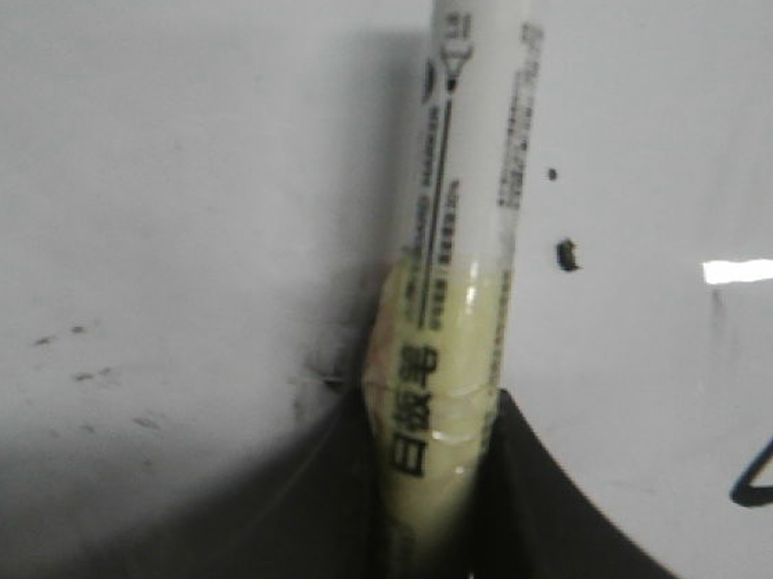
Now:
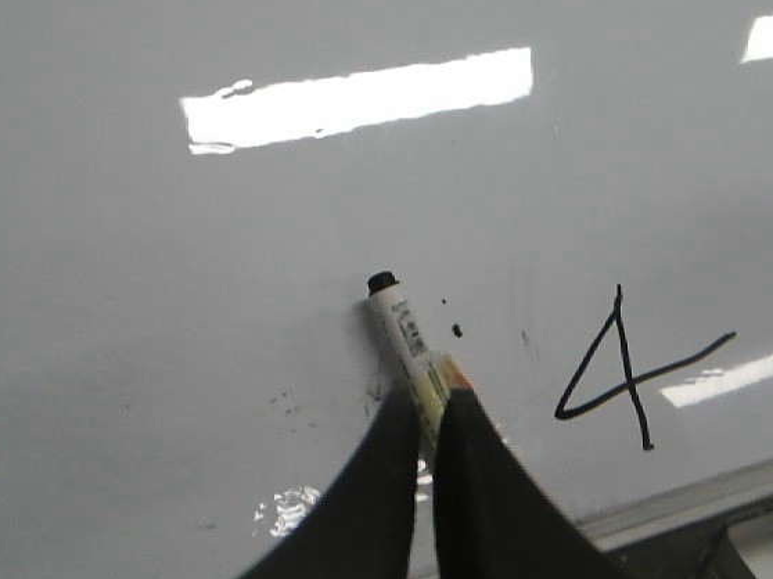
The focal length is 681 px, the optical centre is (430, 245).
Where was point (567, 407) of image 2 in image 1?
[760, 481]
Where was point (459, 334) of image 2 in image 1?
[569, 266]
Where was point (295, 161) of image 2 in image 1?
out of view
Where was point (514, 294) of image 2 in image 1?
[724, 199]
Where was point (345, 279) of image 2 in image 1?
[313, 56]
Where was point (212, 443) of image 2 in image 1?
out of view
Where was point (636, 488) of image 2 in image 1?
out of view
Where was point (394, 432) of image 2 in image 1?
on the gripper
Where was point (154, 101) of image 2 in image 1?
out of view
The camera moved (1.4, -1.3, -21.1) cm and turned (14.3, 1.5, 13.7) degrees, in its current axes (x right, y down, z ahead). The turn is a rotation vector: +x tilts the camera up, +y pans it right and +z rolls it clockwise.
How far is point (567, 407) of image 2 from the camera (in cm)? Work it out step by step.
Match in image 1: (760, 481)
Lens distortion: small
Corrected for the turn = (760, 481) rotated by (-14.3, -1.5, -13.7) degrees = (846, 590)
Shift in x = 846 - 567 = 279 px
Pixels from centre = 846 - 430 = 416 px
Depth = (focal length × move right - pixels from centre × move ahead) / shift = (681 × 1.4 - 416 × (-21.1)) / 279 = (953.4 - (-8777.6)) / 279 = 9731 / 279 = 34.9 cm
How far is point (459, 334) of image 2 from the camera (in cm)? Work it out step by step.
Match in image 1: (569, 266)
Lens distortion: small
Corrected for the turn = (569, 266) rotated by (-14.3, -1.5, -13.7) degrees = (577, 406)
Shift in x = 577 - 459 = 118 px
Pixels from centre = 577 - 430 = 147 px
Depth = (focal length × move right - pixels from centre × move ahead) / shift = (681 × 1.4 - 147 × (-21.1)) / 118 = (953.4 - (-3101.7)) / 118 = 4055.1 / 118 = 34.4 cm
